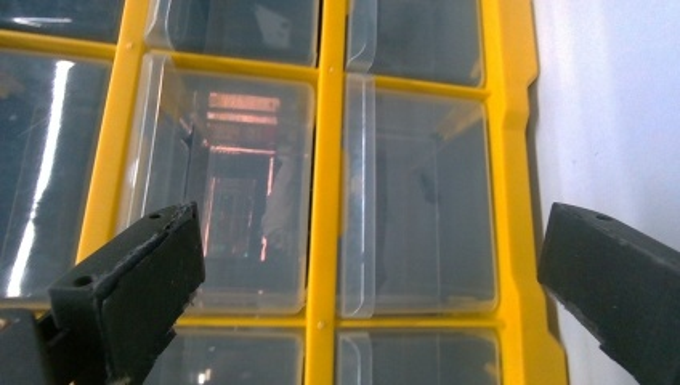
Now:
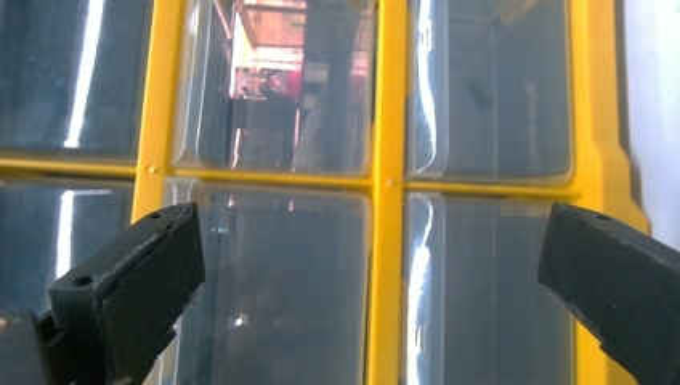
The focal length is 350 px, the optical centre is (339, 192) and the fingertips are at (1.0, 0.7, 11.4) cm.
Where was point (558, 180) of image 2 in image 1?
[487, 306]
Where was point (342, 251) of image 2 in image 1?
out of view
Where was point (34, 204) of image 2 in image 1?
out of view
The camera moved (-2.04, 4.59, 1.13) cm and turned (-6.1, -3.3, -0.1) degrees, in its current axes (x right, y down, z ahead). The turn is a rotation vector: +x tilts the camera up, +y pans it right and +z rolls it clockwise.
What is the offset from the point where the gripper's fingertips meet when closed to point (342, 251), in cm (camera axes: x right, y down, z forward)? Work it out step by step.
Same point in image 1: out of view, so can't triangulate
Estimated depth ≈ 14.9 cm
Right of the camera = (x − centre x) × depth / focal length = (342 − 339) × 14.9 / 350 = 0.1 cm
Down from the camera = (y − centre y) × depth / focal length = (251 − 192) × 14.9 / 350 = 2.5 cm
From the fingertips = (right, down, depth) − fingertips = (0.1, 2.5, 14.9) − (1.0, 0.7, 11.4) = (-0.9, 1.8, 3.5) cm
Would closing now pinch that exact spot? no
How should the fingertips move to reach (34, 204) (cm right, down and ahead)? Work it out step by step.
Same point in image 1: out of view, so can't triangulate
Estimated depth ≈ 14.4 cm
Right of the camera ≈ -12.7 cm
Down from the camera ≈ 0.5 cm
From the fingertips = (right, down, depth) − fingertips = (-12.7, 0.5, 14.4) − (1.0, 0.7, 11.4) = (-13.7, -0.2, 3.0) cm
Would closing now pinch that exact spot? no
